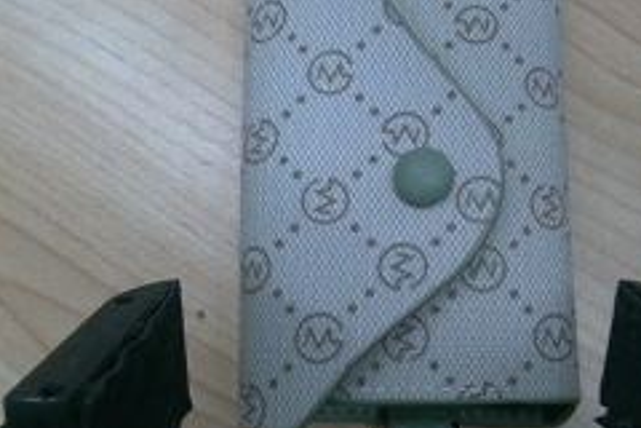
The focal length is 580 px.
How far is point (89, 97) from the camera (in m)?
0.130
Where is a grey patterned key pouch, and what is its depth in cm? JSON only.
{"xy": [407, 319], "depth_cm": 9.8}
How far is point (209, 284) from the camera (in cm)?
12.5
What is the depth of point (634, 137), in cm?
12.9
